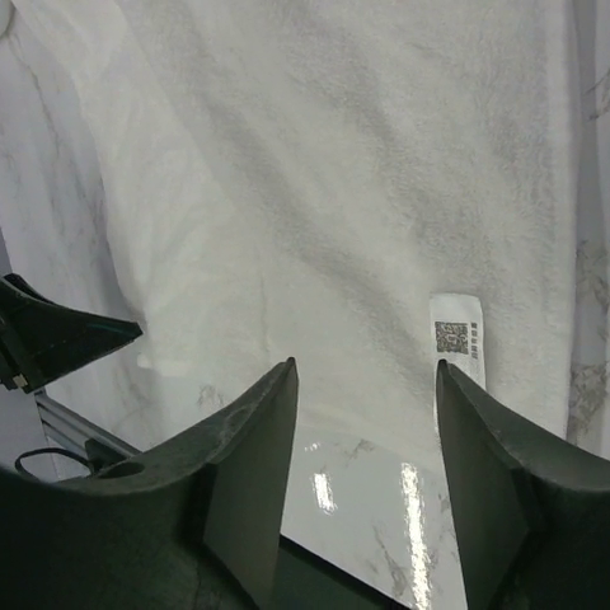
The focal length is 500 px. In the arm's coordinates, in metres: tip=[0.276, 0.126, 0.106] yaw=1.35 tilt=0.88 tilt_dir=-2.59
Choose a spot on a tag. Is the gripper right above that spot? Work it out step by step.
Tag: pixel (456, 318)
Spot straight below the gripper: (507, 306)
Error right in the image ≈ -0.025 m
Error up in the image ≈ -0.011 m
Image right, in the arm's axes = (cos(yaw), sin(yaw)) = (cos(1.35), sin(1.35)) = (0.219, 0.976)
Image up, in the arm's axes = (-sin(yaw), cos(yaw)) = (-0.976, 0.219)
Move = error right * image right + error up * image up = -0.025 * (0.219, 0.976) + (-0.011) * (-0.976, 0.219) = (0.005, -0.027) m
New position = tip + move = (0.276, 0.126) + (0.005, -0.027) = (0.281, 0.099) m
Length of the move = sqrt(0.005^2 + (-0.027)^2) = 0.027 m
Lined up (within 0.02 m)? 0.027 >= 0.02, so no
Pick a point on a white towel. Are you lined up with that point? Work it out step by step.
White towel: pixel (327, 164)
Spot straight below the gripper: (507, 306)
Error right in the image ≈ -0.106 m
Error up in the image ≈ 0.060 m
Image right, in the arm's axes = (cos(yaw), sin(yaw)) = (cos(1.35), sin(1.35)) = (0.219, 0.976)
Image up, in the arm's axes = (-sin(yaw), cos(yaw)) = (-0.976, 0.219)
Move = error right * image right + error up * image up = -0.106 * (0.219, 0.976) + 0.060 * (-0.976, 0.219) = (-0.082, -0.090) m
New position = tip + move = (0.276, 0.126) + (-0.082, -0.090) = (0.194, 0.036) m
Length of the move = sqrt((-0.082)^2 + (-0.090)^2) = 0.122 m
Lined up (within 0.02 m)? 0.122 >= 0.02, so no
